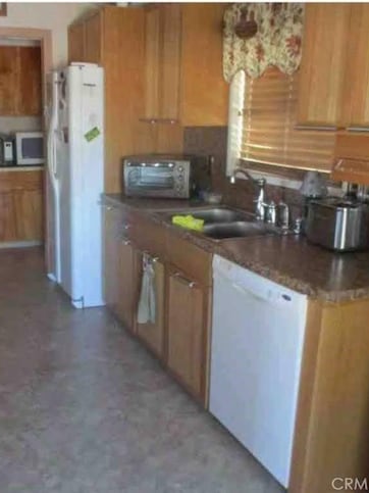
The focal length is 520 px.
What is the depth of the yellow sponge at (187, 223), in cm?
280.3
